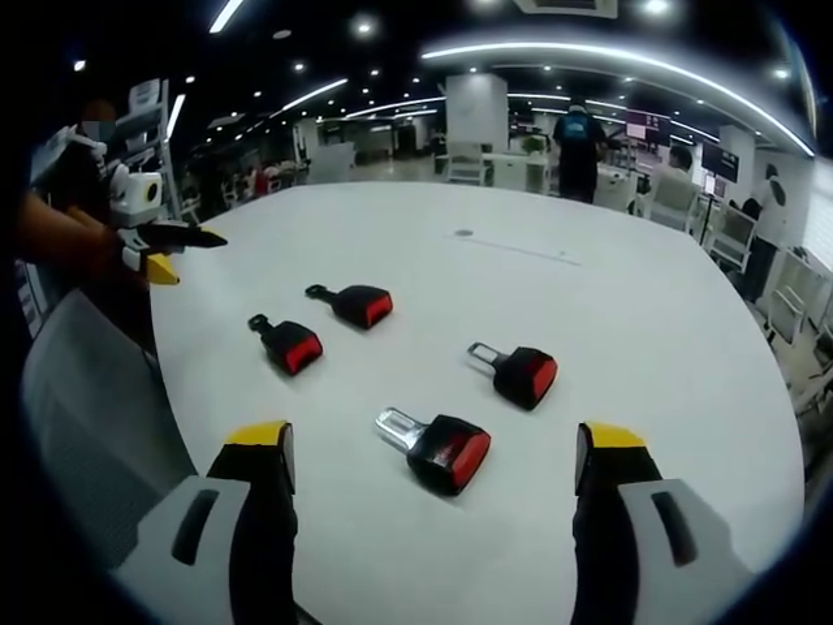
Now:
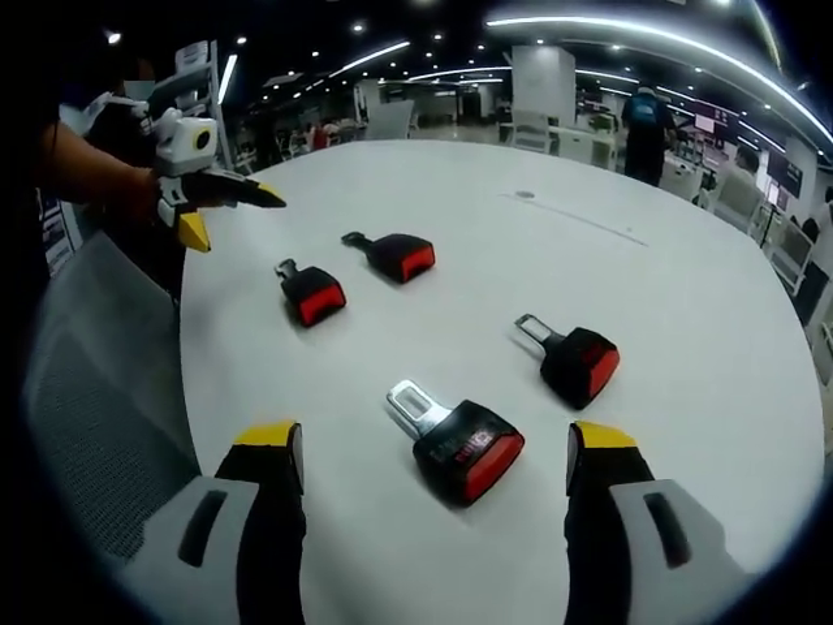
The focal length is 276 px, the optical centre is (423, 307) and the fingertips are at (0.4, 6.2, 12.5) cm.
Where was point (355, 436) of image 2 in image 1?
[355, 458]
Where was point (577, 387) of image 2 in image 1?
[525, 393]
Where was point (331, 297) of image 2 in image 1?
[310, 347]
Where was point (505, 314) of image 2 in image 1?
[457, 344]
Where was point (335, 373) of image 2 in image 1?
[326, 410]
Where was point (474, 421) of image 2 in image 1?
[450, 428]
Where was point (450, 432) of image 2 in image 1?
[433, 440]
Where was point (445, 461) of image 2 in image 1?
[432, 460]
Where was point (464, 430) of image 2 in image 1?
[443, 436]
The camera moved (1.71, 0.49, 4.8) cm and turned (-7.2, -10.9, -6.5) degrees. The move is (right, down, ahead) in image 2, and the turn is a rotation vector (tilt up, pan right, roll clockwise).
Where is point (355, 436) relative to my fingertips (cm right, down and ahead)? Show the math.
In image 1: (355, 458)
Lens distortion: too large to triangulate
Depth ≈ 16.4 cm
Right of the camera ≈ -4.5 cm
Down from the camera ≈ 8.6 cm
Offset = (right, down, depth) − fingertips = (-4.5, 8.6, 16.4) − (0.4, 6.2, 12.5) = (-4.9, 2.4, 3.9) cm
Between the fingers? no
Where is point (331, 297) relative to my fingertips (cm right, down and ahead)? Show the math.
In image 1: (310, 347)
Lens distortion: too large to triangulate
Depth ≈ 24.7 cm
Right of the camera ≈ -8.6 cm
Down from the camera ≈ -0.9 cm
Offset = (right, down, depth) − fingertips = (-8.6, -0.9, 24.7) − (0.4, 6.2, 12.5) = (-9.0, -7.1, 12.2) cm
Between the fingers? no
